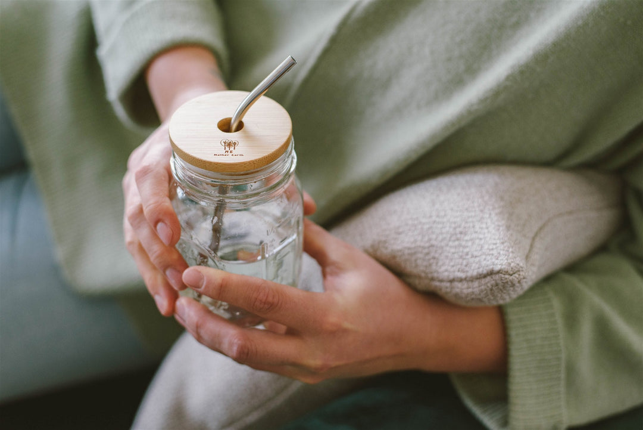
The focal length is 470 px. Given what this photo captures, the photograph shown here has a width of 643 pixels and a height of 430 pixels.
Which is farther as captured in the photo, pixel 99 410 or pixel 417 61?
pixel 99 410

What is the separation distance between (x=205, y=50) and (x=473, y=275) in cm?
34

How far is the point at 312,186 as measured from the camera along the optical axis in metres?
0.49

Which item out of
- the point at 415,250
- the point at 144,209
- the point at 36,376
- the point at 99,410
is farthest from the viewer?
the point at 99,410

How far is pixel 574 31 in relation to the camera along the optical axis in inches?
14.2

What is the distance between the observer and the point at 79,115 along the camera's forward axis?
0.56 meters

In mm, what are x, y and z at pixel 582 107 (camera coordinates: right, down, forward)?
(218, -89, 395)

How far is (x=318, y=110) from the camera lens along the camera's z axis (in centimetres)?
47

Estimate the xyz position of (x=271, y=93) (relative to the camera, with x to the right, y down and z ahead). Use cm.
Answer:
(-5, -12, 48)

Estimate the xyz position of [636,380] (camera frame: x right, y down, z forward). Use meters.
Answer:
(0.28, 0.15, 0.43)

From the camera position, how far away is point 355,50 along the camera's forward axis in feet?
1.44

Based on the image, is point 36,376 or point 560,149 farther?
point 36,376

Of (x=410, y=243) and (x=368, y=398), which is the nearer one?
(x=410, y=243)

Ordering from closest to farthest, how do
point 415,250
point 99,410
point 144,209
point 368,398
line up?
point 144,209 < point 415,250 < point 368,398 < point 99,410

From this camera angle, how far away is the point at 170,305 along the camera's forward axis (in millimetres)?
388

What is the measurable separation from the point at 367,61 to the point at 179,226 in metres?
0.24

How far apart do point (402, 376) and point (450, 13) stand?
0.35 metres

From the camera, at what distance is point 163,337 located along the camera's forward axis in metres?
0.62

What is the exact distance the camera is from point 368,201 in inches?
19.5

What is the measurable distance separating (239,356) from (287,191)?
12cm

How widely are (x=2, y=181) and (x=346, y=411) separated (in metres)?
0.59

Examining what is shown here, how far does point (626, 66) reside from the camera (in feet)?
1.21

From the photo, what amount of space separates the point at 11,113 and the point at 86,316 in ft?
0.92
